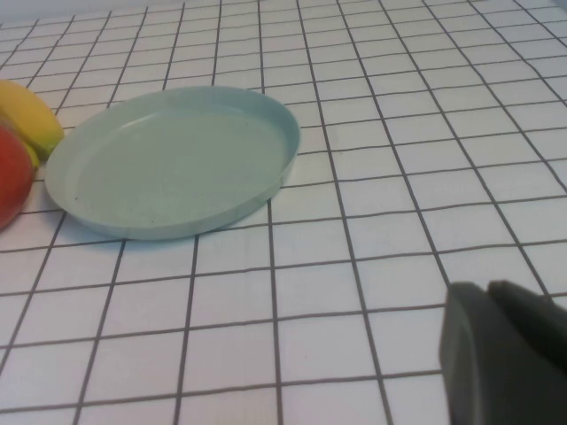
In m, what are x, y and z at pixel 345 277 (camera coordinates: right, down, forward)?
(0.039, 0.033, 0.328)

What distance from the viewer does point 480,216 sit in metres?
0.362

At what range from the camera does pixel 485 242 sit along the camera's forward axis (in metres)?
0.342

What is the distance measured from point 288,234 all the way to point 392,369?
0.406 ft

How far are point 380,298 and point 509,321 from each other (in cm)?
21.9

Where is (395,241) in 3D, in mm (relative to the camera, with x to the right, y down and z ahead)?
(74, 11, 350)

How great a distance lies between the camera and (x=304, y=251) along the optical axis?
351 millimetres

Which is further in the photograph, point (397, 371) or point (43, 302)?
point (43, 302)

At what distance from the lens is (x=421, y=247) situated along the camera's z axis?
1.124ft

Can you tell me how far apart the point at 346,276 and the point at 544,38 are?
415 mm

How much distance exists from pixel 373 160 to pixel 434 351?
0.186m

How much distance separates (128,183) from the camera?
421mm

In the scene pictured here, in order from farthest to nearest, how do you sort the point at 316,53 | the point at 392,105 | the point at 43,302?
the point at 316,53 > the point at 392,105 > the point at 43,302

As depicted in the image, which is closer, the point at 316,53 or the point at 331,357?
the point at 331,357

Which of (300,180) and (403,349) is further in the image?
(300,180)

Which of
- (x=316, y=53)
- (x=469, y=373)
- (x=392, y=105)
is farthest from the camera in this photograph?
(x=316, y=53)

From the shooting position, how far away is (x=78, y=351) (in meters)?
0.303

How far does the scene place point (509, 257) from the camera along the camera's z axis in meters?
0.330

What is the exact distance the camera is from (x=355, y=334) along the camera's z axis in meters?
0.294

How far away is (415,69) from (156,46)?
1.050 feet

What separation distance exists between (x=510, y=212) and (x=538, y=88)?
19.1 cm

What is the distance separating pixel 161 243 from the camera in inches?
14.53

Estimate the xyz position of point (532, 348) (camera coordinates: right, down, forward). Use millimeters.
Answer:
(40, 20, 87)
